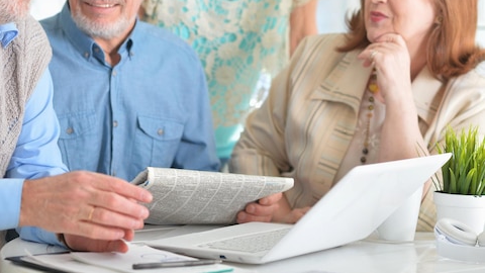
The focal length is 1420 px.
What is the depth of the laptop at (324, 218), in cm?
163.1
